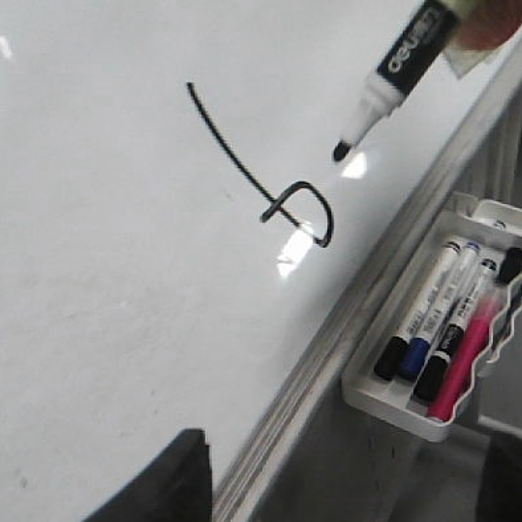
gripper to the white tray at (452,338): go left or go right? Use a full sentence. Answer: The side of the gripper that the white tray at (452,338) is on is the right.
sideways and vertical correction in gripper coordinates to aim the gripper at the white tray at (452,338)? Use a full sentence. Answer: The gripper should go 8.4 centimetres to the right and 13.2 centimetres down.
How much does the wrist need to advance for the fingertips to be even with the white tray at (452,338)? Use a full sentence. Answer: Moving straight along its axis, the tool tip reaches the level of the white tray at (452,338) after 34.8 centimetres.
